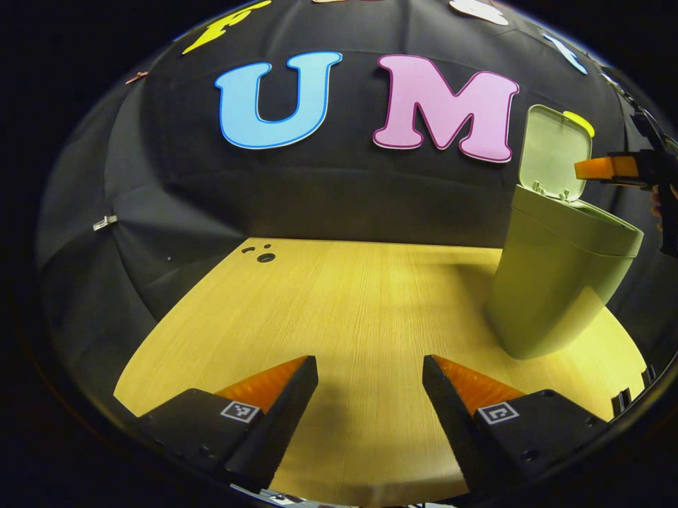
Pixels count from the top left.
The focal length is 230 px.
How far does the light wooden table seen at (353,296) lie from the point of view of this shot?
about 18.6 inches

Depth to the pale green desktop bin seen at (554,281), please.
about 7.3 inches

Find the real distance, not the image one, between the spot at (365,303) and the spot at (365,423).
about 10.8 inches

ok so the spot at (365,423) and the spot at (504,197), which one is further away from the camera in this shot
the spot at (504,197)

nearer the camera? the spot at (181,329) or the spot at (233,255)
the spot at (181,329)

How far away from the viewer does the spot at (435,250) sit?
about 25.4 inches

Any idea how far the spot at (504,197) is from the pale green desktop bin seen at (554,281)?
about 16.0 inches

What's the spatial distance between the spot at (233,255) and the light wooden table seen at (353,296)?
about 16.7 inches

